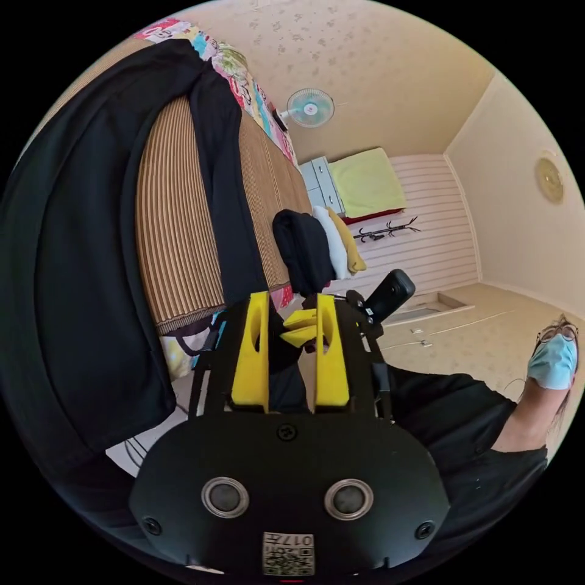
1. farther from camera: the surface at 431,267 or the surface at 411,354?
the surface at 431,267
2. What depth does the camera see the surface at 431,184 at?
1.79 meters
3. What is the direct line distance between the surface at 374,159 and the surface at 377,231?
1.03 meters
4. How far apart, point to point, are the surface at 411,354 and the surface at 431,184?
2.59 meters
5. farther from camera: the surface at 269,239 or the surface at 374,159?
the surface at 374,159
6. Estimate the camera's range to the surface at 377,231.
2.16 meters
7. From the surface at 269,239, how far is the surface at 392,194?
2.17 meters
